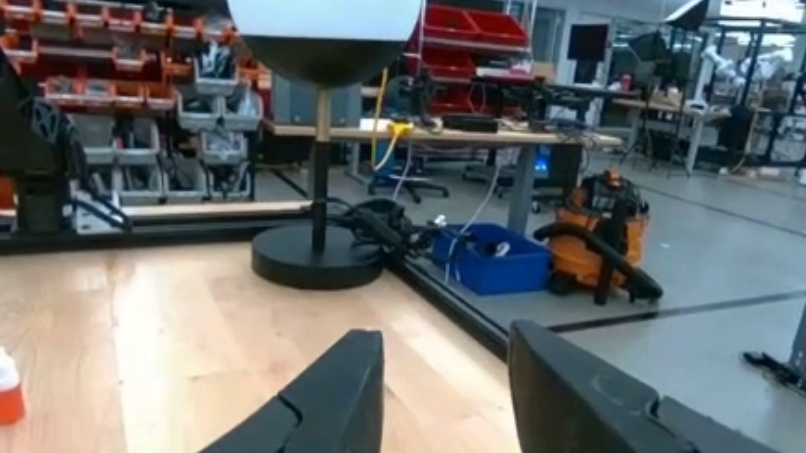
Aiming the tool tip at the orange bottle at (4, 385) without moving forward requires 26 centimetres left and 16 centimetres down.
